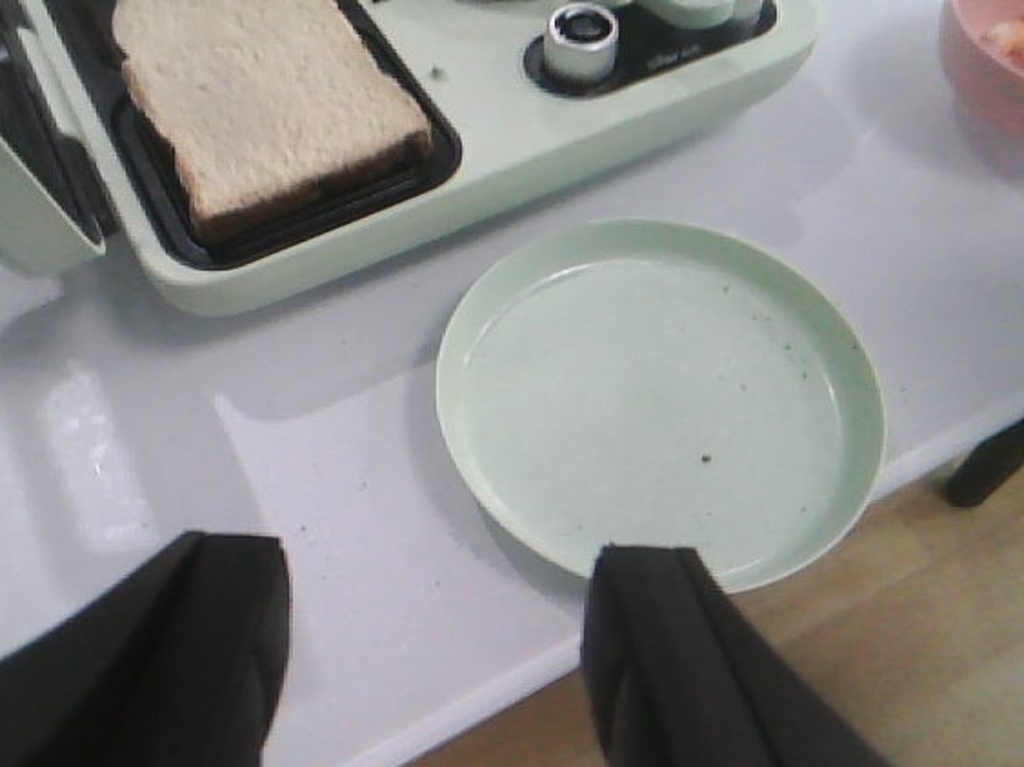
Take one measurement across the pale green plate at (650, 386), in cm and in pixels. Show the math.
Physical size ≈ 18.3 cm
Opposite edges: (436, 380), (883, 425)
Size in pixels = √((883 − 436)² + (425 − 380)²) = 449 px
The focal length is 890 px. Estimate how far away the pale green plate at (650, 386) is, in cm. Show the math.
Depth = focal length × physical size / size in pixels = 890 × 18.3 / 449 = 36.3 cm
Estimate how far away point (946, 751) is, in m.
1.031
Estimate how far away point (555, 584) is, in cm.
35.0
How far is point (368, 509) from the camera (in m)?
0.367
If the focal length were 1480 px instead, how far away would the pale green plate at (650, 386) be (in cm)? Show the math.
Depth = focal length × physical size / size in pixels = 1480 × 18.3 / 449 = 60.3 cm
